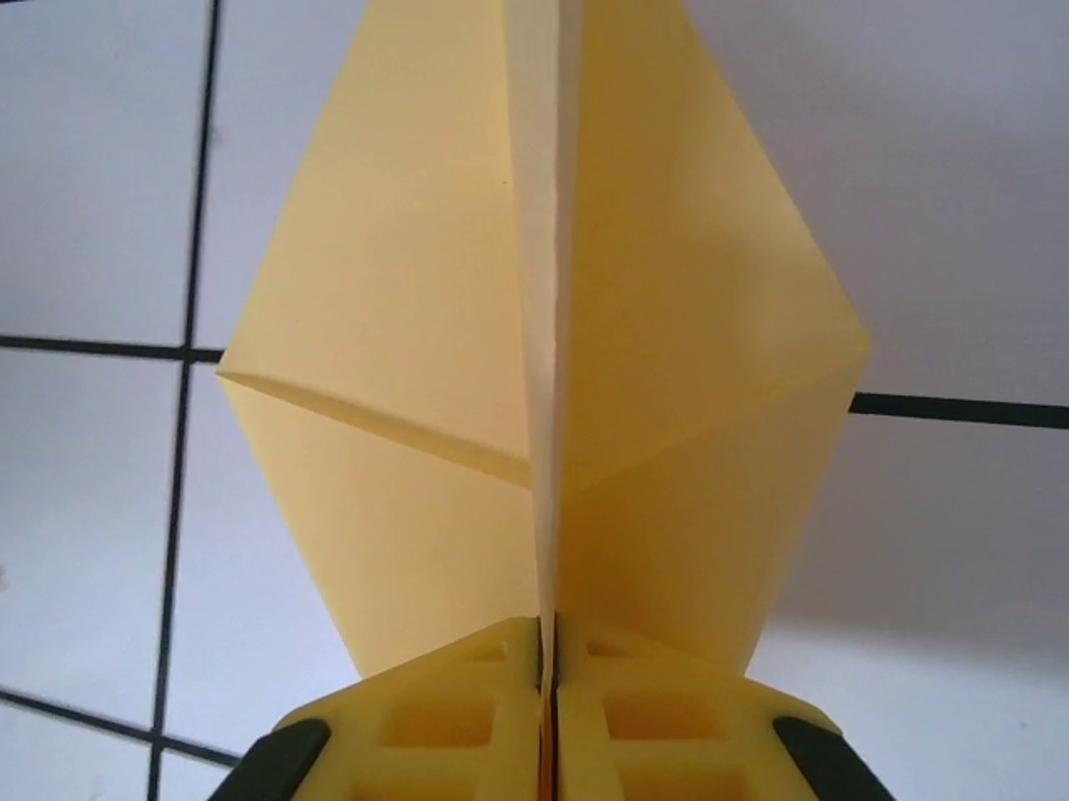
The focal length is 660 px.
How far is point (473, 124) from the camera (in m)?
0.103
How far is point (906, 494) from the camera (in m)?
0.121
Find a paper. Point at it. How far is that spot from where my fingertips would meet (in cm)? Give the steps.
Where the fingertips would meet: pixel (548, 650), depth ≈ 9.3 cm
Paper: pixel (510, 274), depth ≈ 10.0 cm
Ahead = object depth − fingertip depth = 10.0 − 9.3 = 0.7 cm
Right of the fingertips ≈ -0.6 cm
Down from the fingertips ≈ -5.5 cm
Total distance = √(ahead² + right² + down²) = √(0.7² + (-0.6)² + (-5.5)²) = 5.6 cm
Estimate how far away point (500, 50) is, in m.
0.104
